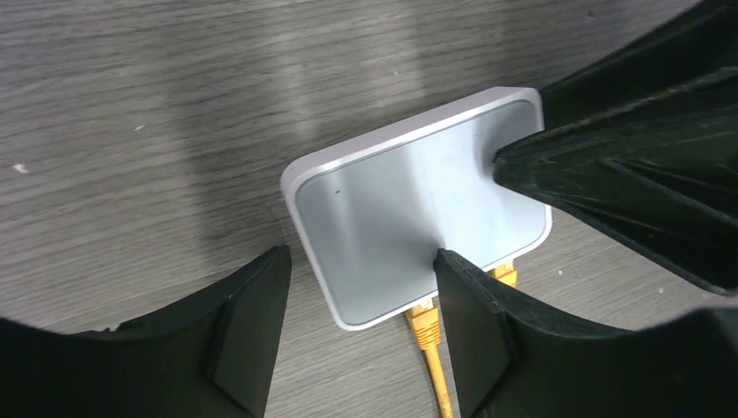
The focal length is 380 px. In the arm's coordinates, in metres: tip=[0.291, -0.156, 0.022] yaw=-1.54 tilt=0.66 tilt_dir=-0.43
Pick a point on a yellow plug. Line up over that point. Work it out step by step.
Yellow plug: pixel (424, 313)
Spot straight below the gripper: (360, 256)
Offset right in the image ≈ 0.029 m
Offset up in the image ≈ -0.032 m
Image right, in the arm's axes = (cos(yaw), sin(yaw)) = (cos(-1.54), sin(-1.54)) = (0.031, -1.000)
Image up, in the arm's axes = (-sin(yaw), cos(yaw)) = (1.000, 0.031)
Move = offset right × image right + offset up × image up = 0.029 × (0.031, -1.000) + (-0.032) × (1.000, 0.031) = (-0.031, -0.030) m
New position = tip + move = (0.291, -0.156) + (-0.031, -0.030) = (0.260, -0.186) m
Length of the move = √((-0.031)² + (-0.030)²) = 0.043 m
Lined up before the move (within 0.02 m)? 0.043 ≥ 0.02, so no
